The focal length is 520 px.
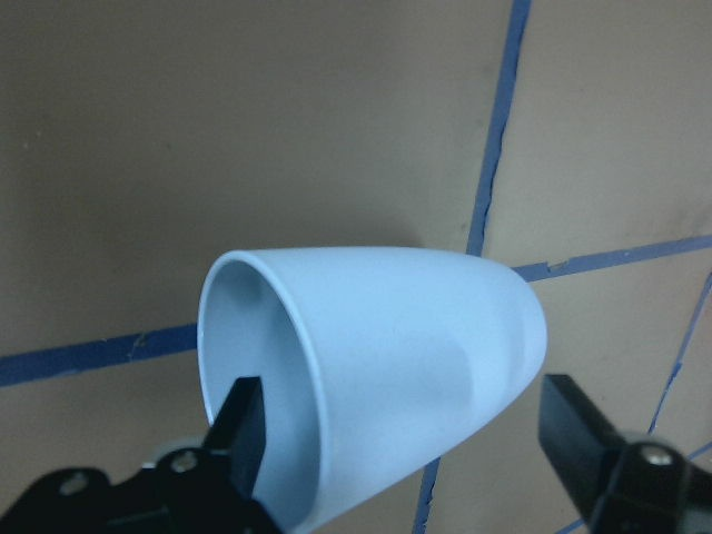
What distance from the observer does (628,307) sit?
326mm

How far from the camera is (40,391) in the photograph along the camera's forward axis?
0.514 feet

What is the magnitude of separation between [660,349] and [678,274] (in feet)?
0.205

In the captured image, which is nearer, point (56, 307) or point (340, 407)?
point (340, 407)

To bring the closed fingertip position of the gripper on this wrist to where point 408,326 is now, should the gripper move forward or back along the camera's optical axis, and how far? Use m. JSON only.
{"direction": "back", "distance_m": 0.021}

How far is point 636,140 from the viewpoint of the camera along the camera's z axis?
266 mm

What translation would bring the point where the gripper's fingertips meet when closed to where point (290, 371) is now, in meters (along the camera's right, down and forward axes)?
(-0.038, -0.001, 0.026)

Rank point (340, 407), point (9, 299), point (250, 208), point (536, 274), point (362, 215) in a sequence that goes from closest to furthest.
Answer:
1. point (340, 407)
2. point (9, 299)
3. point (250, 208)
4. point (362, 215)
5. point (536, 274)

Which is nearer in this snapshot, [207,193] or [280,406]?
[207,193]

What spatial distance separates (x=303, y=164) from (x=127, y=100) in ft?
0.183

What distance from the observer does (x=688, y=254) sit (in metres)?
0.342

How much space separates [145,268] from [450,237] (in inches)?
4.79

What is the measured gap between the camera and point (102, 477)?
0.099 metres

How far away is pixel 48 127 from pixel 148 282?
51mm

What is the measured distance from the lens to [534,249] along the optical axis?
0.255 metres

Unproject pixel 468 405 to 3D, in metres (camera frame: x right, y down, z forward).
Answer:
(0.030, 0.040, 0.150)

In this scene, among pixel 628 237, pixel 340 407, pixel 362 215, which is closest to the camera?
pixel 340 407

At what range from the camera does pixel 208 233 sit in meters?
0.166

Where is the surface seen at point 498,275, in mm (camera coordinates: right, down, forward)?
(46, 4, 180)

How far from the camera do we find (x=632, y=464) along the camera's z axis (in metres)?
0.100

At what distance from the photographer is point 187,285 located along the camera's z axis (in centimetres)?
16.9

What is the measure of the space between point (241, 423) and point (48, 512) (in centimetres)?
4.2

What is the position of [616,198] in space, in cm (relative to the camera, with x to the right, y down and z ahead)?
(13.3, -3.5, 27.5)

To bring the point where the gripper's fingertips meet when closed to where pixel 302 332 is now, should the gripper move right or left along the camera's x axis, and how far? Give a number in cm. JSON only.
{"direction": "left", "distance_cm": 2.6}

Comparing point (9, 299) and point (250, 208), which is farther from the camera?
point (250, 208)

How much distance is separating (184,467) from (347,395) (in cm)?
3.8

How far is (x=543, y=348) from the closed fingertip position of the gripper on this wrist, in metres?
0.060
